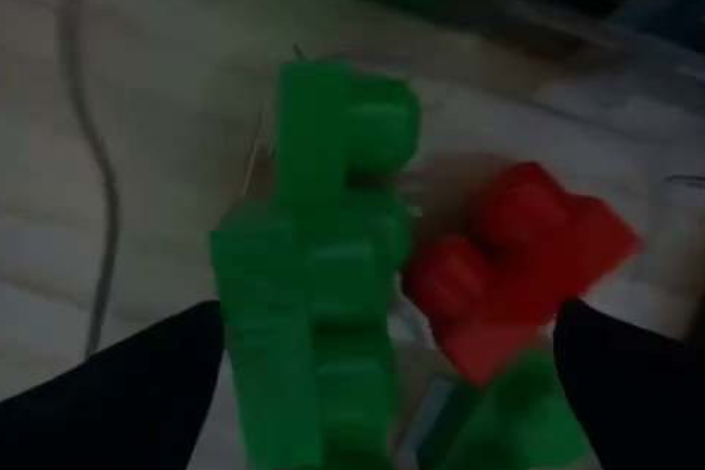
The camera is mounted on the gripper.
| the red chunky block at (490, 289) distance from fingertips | 1.6 in |
